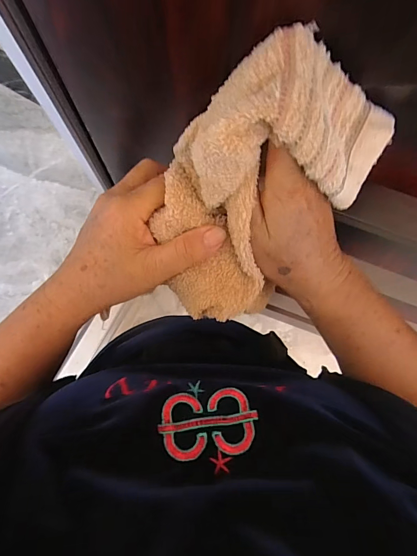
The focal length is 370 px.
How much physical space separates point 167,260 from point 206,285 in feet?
0.11

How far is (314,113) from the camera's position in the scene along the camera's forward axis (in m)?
0.20

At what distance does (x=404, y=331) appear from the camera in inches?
11.38

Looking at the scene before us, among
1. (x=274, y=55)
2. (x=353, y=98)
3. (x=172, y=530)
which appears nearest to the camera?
(x=172, y=530)

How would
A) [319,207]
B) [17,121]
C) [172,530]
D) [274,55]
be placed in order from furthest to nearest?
[17,121] → [319,207] → [274,55] → [172,530]

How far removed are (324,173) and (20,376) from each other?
25.7cm

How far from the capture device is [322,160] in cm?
21.5

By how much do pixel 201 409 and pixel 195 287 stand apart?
0.295 ft

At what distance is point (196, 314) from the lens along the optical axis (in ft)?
0.90

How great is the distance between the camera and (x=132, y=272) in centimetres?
26.3

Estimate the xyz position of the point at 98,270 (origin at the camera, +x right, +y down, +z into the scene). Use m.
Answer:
(-0.078, -0.005, 0.261)

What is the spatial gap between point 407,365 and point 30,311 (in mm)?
291

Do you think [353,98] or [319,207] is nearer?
[353,98]

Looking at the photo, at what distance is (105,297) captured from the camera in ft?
0.88

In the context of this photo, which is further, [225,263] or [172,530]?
[225,263]

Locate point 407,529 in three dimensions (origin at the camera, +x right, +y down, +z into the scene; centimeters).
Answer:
(8.9, 11.3, 16.5)

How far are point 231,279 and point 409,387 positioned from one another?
0.16 meters

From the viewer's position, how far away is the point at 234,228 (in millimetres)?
252

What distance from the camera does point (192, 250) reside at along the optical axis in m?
0.26

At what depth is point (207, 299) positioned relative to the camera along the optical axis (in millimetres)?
264

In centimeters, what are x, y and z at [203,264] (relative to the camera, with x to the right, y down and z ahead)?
(-0.4, -1.0, 26.9)

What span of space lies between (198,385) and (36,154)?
51.39 inches

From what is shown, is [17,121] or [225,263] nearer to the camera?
[225,263]
